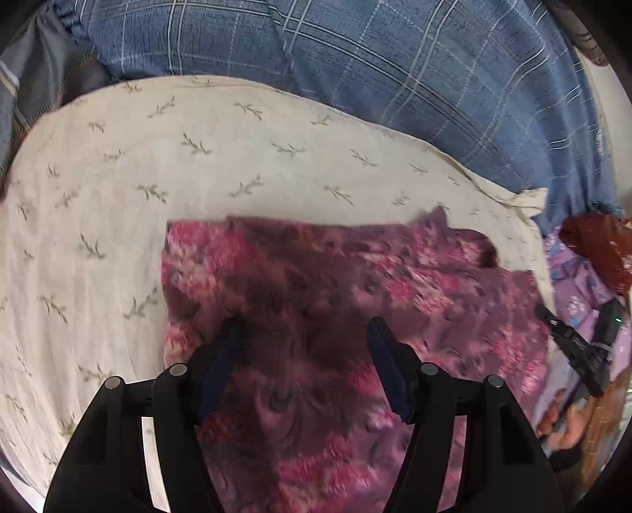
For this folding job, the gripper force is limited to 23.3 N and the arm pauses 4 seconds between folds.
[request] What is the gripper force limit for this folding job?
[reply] 23.3 N
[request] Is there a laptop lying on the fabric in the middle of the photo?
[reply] No, there is no laptop there.
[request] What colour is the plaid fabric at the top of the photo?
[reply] The plaid fabric is blue.
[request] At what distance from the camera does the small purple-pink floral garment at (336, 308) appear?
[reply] About 0.13 meters
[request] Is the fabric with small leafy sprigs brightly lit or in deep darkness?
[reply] It is brightly lit.
